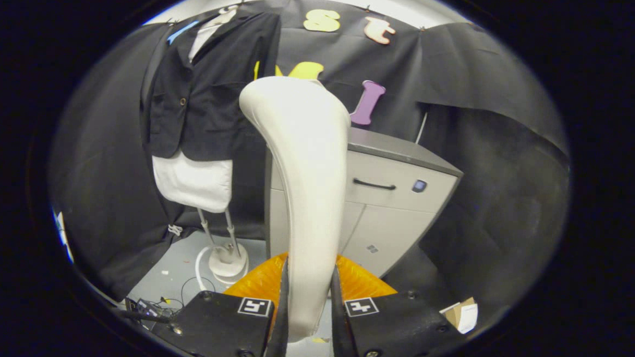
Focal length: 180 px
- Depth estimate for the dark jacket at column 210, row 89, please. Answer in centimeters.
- 34.0 centimeters.
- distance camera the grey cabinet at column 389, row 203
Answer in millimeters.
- 439 millimeters.
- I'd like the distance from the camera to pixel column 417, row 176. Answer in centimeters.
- 39.4 centimeters.
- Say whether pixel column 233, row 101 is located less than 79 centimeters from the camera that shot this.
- Yes.
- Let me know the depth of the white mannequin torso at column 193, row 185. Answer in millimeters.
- 420 millimeters.
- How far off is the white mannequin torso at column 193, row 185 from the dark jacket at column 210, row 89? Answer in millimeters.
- 316 millimeters.
